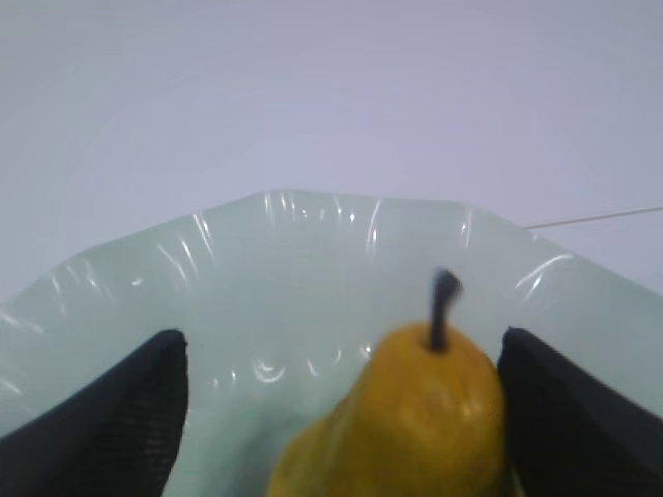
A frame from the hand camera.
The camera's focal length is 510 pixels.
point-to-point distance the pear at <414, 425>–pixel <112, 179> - 269 mm
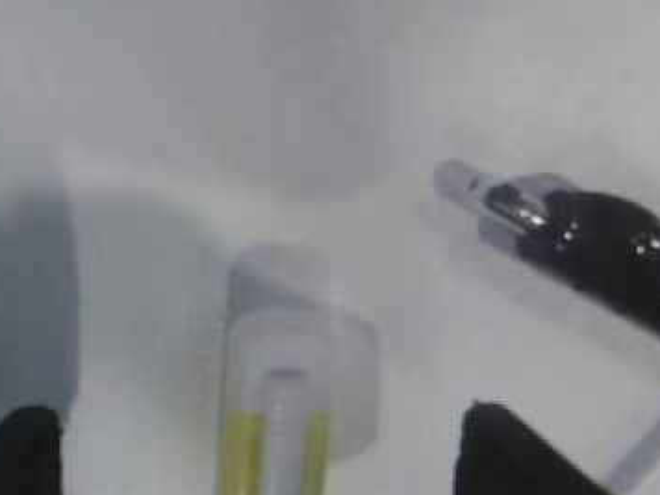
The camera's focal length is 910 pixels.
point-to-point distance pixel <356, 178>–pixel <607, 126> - 37 mm
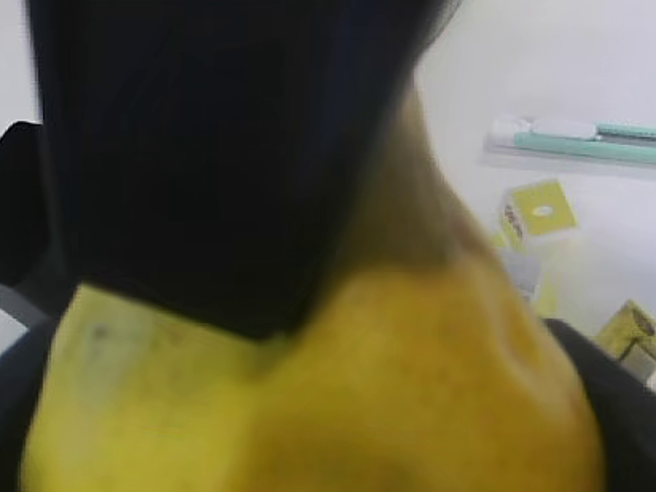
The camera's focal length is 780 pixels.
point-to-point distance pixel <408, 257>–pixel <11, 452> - 52 mm
